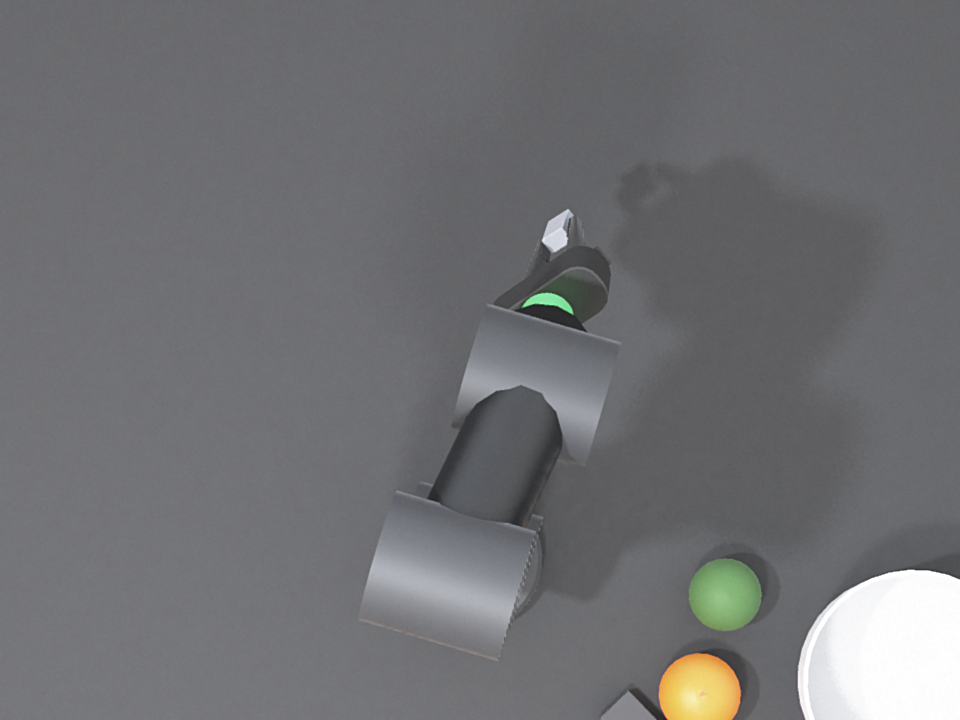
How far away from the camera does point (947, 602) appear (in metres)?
3.312

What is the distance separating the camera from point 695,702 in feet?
10.649

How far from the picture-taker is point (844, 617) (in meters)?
3.313

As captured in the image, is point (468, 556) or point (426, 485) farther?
point (426, 485)

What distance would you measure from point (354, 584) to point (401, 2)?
0.548 m

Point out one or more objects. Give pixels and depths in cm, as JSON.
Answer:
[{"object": "ball", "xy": [725, 594], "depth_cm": 325.3}]

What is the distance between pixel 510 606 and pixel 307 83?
801mm

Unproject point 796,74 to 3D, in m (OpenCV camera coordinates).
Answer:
(0.297, -0.268, 3.353)

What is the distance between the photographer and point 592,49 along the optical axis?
3.358m

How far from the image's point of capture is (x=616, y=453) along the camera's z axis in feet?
10.928

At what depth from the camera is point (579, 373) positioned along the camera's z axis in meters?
2.842

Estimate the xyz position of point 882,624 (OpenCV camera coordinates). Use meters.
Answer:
(0.373, 0.245, 3.312)

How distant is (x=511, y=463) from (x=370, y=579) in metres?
0.155

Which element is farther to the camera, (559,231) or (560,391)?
(559,231)

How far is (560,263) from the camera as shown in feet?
9.876

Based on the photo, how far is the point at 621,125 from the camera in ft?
10.999

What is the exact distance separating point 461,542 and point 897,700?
2.366 ft

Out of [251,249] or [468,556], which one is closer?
[468,556]
